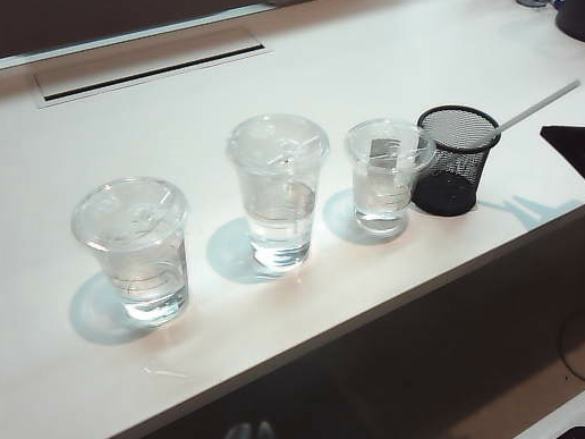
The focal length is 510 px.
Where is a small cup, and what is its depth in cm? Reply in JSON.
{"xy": [128, 221], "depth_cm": 43.6}
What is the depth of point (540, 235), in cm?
62.9
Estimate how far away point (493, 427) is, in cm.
118.8
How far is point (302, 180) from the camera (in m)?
0.47
